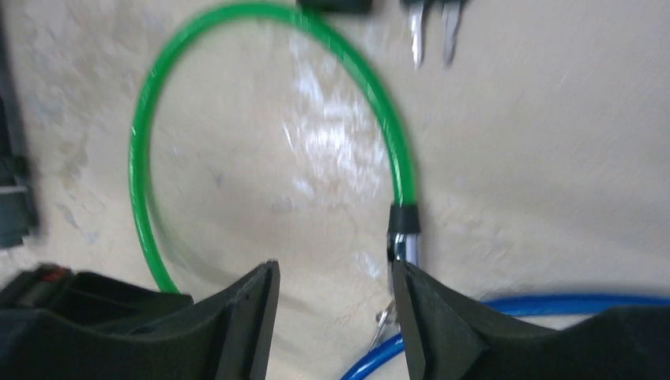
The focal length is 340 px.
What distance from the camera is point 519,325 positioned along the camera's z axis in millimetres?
72

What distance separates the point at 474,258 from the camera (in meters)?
0.214

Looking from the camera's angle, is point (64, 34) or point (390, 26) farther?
point (64, 34)

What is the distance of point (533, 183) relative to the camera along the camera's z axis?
0.197 metres

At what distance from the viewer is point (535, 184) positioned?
0.196m

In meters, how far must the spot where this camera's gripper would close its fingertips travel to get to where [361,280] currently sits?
0.105

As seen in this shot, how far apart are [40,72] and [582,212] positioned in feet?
1.642

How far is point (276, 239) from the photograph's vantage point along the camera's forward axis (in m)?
0.269

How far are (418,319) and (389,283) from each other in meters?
0.136

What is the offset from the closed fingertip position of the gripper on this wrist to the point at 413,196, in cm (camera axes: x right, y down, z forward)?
(4.8, -2.5, 7.0)

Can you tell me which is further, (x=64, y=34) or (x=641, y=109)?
(x=64, y=34)

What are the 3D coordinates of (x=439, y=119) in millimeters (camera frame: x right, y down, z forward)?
(61, -47, 212)

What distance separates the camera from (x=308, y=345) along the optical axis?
10.66 inches

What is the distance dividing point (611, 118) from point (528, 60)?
5.2 centimetres

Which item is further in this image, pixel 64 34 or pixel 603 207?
pixel 64 34

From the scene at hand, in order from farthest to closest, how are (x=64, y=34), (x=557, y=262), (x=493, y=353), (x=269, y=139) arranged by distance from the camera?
(x=64, y=34), (x=269, y=139), (x=557, y=262), (x=493, y=353)

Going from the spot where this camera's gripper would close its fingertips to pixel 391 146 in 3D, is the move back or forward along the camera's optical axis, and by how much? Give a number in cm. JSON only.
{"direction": "forward", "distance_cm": 6.8}

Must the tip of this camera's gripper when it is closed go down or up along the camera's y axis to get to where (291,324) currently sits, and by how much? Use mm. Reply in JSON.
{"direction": "down", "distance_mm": 78}

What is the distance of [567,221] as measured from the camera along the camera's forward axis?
0.632ft

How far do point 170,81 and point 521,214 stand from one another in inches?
11.34

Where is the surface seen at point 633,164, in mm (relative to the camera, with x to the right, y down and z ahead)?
(153, -16, 178)

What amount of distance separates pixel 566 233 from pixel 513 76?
0.094 meters

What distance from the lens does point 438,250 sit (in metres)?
0.223

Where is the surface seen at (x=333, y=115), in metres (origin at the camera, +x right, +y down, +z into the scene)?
(-0.005, -0.055, 0.238)

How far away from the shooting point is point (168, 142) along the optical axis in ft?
0.984

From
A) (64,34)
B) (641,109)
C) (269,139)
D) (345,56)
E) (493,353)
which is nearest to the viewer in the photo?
(493,353)

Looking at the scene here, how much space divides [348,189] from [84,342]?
0.673 ft
